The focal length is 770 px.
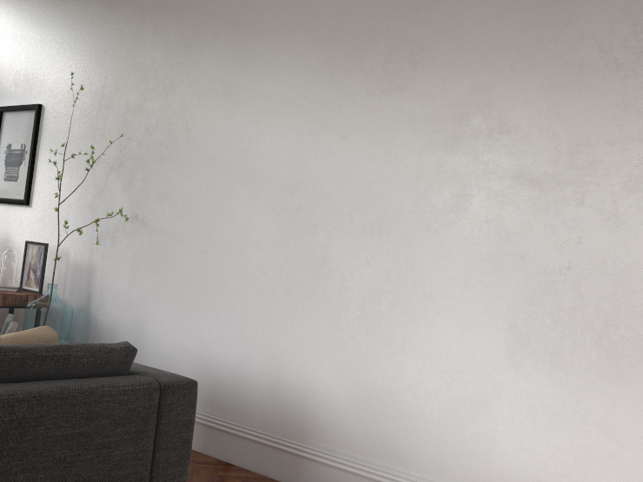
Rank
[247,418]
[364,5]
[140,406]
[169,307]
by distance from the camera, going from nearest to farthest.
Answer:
[140,406] < [364,5] < [247,418] < [169,307]

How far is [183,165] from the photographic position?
5.03 metres

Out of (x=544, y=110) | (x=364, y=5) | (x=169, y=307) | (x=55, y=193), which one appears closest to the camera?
(x=544, y=110)

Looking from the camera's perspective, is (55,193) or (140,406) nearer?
(140,406)

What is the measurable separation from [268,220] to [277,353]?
30.4 inches

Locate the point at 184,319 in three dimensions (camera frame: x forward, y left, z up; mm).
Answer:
(4897, 859, -491)

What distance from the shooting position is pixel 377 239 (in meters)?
3.99

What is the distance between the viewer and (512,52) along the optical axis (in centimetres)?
358

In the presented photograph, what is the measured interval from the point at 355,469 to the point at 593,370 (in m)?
1.36

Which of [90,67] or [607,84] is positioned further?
[90,67]

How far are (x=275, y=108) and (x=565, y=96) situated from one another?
5.87 ft

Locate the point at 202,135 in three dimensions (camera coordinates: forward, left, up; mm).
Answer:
(4947, 763, 678)

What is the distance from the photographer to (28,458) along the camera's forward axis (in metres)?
2.84

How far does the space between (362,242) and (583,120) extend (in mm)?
1296

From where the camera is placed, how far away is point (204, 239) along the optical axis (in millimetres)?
4844

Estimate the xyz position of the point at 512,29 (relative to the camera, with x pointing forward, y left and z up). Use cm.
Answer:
(359, -90, 100)

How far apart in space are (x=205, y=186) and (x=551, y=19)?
2.37 m

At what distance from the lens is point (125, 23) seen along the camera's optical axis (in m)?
5.59

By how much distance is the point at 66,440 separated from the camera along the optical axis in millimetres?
2949

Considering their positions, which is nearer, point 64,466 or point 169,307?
point 64,466

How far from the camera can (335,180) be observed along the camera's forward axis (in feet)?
13.8

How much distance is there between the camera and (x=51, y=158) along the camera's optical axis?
6.06m

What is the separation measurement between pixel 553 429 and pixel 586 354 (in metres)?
0.36
